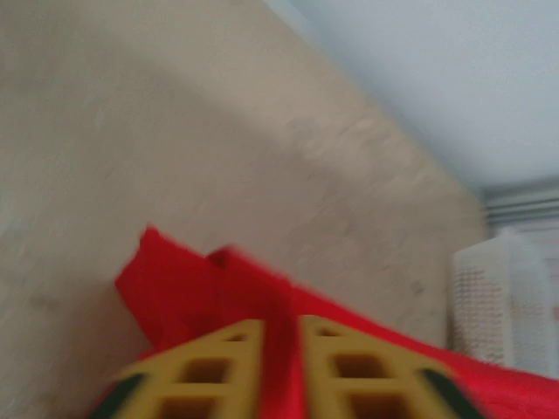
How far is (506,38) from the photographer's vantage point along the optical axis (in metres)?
0.525

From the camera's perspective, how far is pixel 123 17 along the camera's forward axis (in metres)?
0.308

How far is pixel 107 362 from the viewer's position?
0.257 m

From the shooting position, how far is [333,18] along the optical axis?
0.551 metres

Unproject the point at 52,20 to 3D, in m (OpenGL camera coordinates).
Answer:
(-0.178, 0.149, -0.269)

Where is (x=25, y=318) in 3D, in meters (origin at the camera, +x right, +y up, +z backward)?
(-0.171, -0.076, -0.229)

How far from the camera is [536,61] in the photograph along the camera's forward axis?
0.549 metres

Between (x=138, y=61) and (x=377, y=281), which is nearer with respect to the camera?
(x=138, y=61)

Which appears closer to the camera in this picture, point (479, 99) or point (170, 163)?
point (170, 163)

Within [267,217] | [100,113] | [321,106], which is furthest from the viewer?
[321,106]

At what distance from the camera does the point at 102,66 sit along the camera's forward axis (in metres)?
0.289

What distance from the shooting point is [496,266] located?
57.6 centimetres

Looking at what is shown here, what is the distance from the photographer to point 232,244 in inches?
13.65

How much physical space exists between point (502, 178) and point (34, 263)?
39.33 inches

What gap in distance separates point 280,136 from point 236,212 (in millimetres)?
119

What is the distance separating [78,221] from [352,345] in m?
0.251

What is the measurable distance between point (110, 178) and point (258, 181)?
0.509ft
